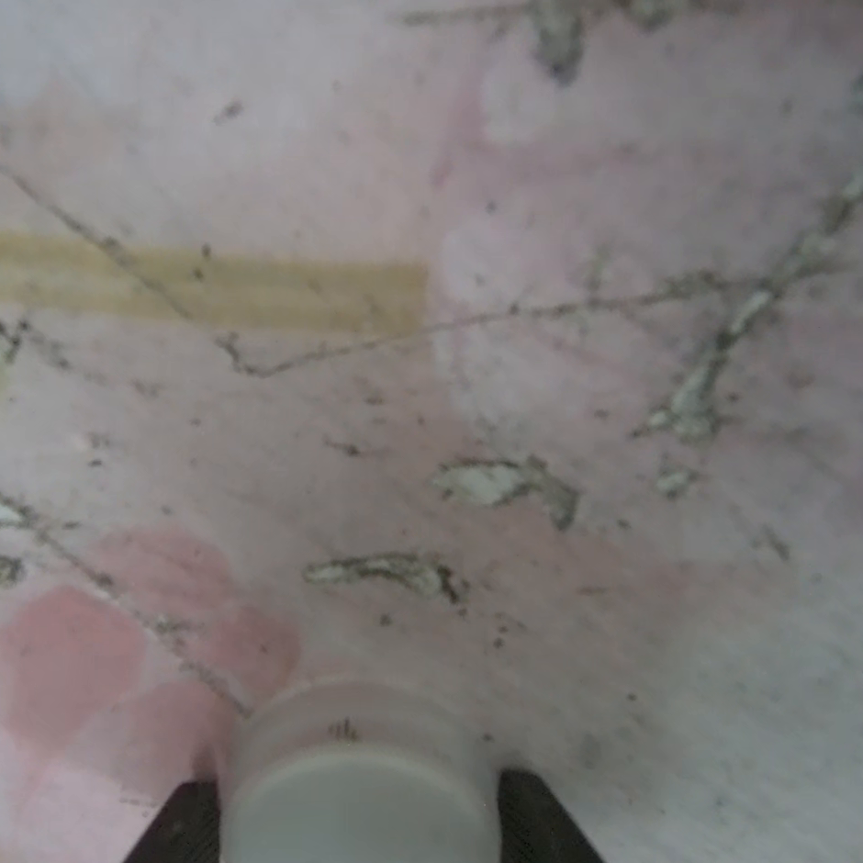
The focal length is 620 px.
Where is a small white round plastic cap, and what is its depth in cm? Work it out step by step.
Pixel: (362, 825)
Endpoints: (224, 820), (496, 820)
Apparent span = 496 - 224 = 272 px
Physical span ~ 3.7 cm
Depth = focal length * physical span / apparent span = 620 * 3.7 / 272 = 8.4 cm
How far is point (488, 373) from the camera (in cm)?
7.1
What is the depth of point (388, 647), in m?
0.087
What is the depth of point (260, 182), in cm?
6.5
